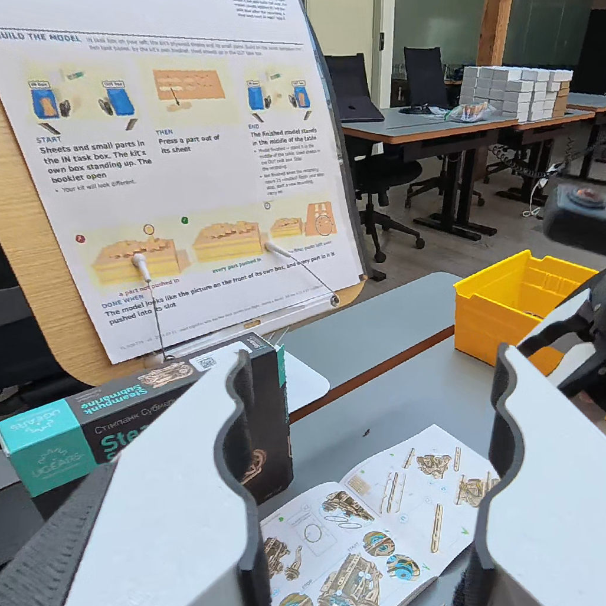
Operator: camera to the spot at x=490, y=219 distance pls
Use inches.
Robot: 149.1 inches
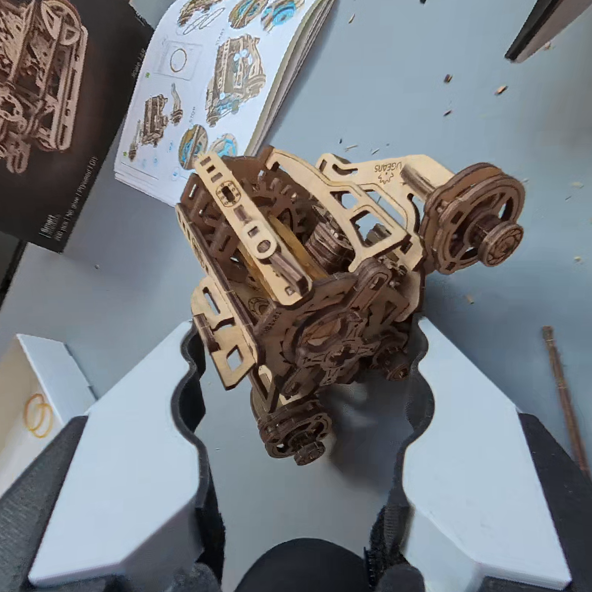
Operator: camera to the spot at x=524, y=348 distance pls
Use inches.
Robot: 5.9 inches
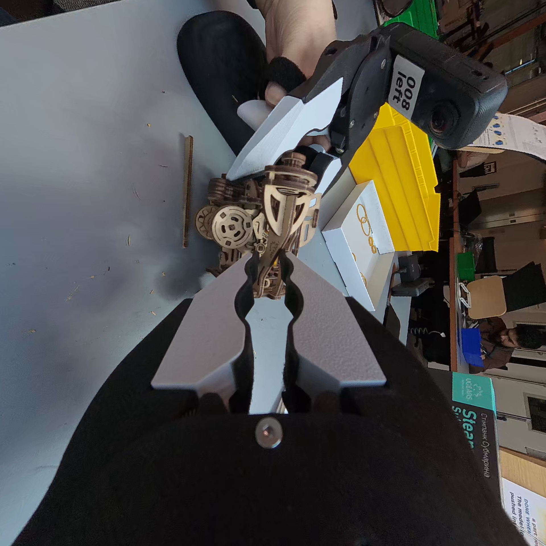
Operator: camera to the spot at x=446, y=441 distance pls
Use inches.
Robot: 2.1 inches
